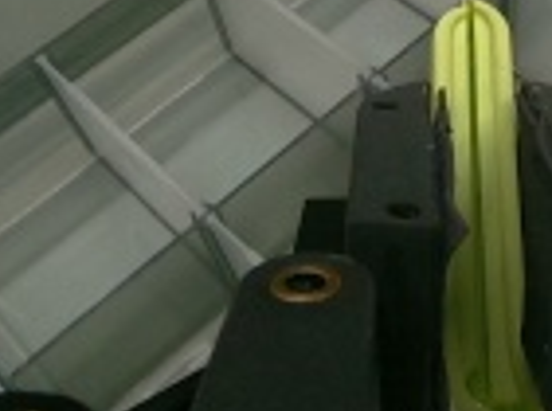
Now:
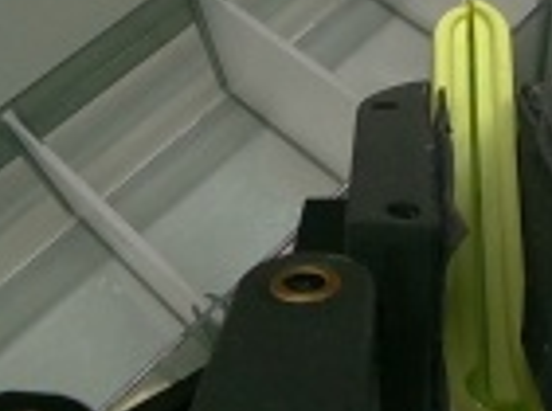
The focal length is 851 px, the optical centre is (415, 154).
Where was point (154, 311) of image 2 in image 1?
[163, 234]
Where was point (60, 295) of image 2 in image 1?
[83, 220]
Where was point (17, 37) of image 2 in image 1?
[49, 3]
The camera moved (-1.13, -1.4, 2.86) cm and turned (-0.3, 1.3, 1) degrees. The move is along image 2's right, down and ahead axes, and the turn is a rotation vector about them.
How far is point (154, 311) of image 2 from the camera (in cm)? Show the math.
In image 1: (163, 234)
Lens distortion: small
With the camera's turn undone = (163, 234) rotated by (0.3, -1.3, -1) degrees = (143, 235)
Parallax in y = 235 - 311 = -76 px
Pixels from centre = 235 - 154 = 81 px
Depth = (focal length · move down - pixels from centre · move ahead) / parallax = (851 · (-1.4) - 81 · 2.86) / (-76) = (-1191.4 - 231.66) / (-76) = -1423.06 / (-76) = 18.7 cm
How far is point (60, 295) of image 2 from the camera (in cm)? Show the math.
In image 1: (83, 220)
Lens distortion: small
With the camera's turn undone = (83, 220) rotated by (0.3, -1.3, -1) degrees = (62, 222)
Parallax in y = 222 - 295 = -73 px
Pixels from centre = 222 - 154 = 68 px
Depth = (focal length · move down - pixels from centre · move ahead) / parallax = (851 · (-1.4) - 68 · 2.86) / (-73) = (-1191.4 - 194.48) / (-73) = -1385.88 / (-73) = 19.0 cm
